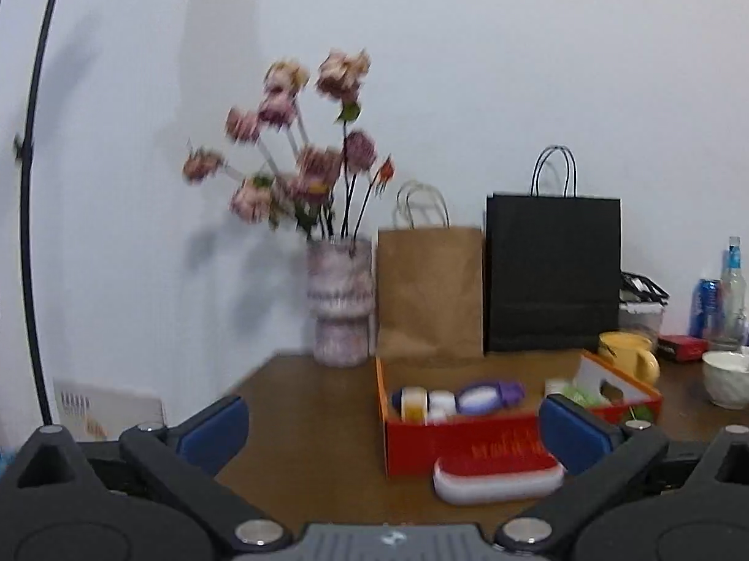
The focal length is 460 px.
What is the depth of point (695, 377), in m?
0.704
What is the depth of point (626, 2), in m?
0.816
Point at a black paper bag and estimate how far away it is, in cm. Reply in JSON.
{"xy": [552, 279], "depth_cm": 80.3}
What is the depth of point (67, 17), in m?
0.928
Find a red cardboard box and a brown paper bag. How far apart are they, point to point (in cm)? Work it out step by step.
Red cardboard box: at (413, 448), depth ≈ 43.7 cm
Brown paper bag: at (429, 271), depth ≈ 87.1 cm
Gap across the image ≈ 19.6 cm
Depth gap = 87.1 - 43.7 = 43.4 cm
Distance = √(gap across the image² + depth gap²) = √(19.6² + 43.4²) = 47.6 cm
